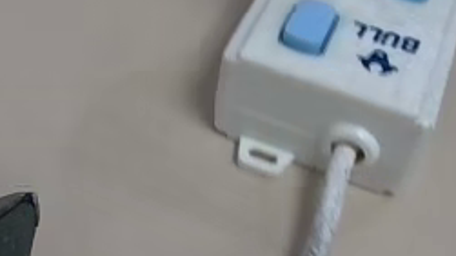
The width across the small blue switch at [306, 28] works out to 1 centimeter.
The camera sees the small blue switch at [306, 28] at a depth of 18 centimeters.
